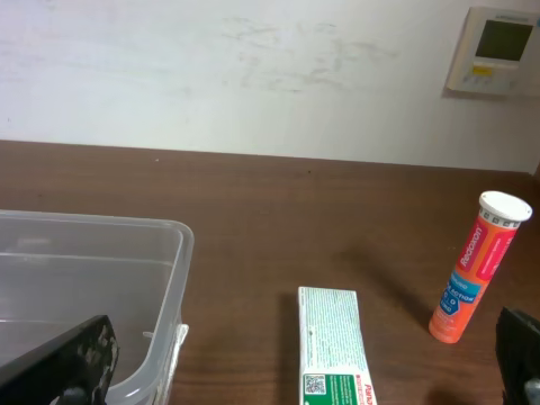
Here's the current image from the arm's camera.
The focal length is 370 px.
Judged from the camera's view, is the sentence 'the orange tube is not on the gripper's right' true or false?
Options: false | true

false

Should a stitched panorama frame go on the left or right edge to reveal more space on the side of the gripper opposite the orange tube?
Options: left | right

left

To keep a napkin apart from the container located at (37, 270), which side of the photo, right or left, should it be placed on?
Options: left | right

right

